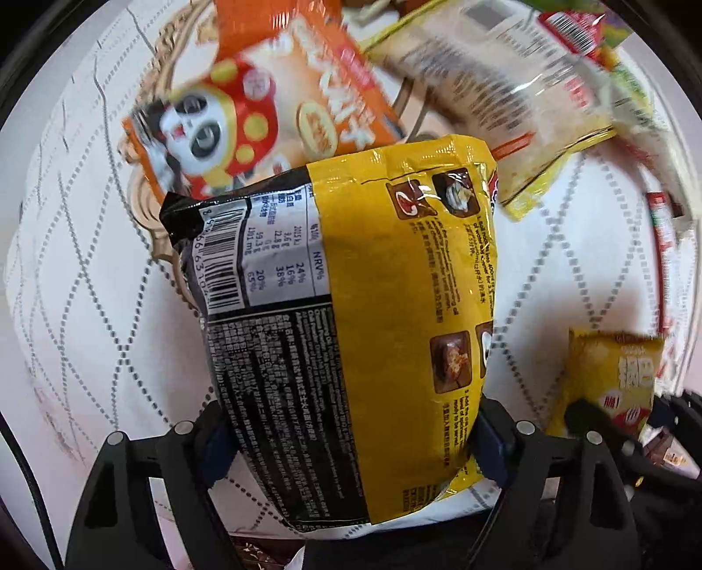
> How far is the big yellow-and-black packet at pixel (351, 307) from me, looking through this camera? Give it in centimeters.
7.3 centimeters
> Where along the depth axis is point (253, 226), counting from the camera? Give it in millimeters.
73 millimeters
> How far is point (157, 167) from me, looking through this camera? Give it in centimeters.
11.0 centimeters
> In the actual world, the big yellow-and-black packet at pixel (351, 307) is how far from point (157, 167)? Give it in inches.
5.6 inches
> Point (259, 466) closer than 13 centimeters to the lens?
yes
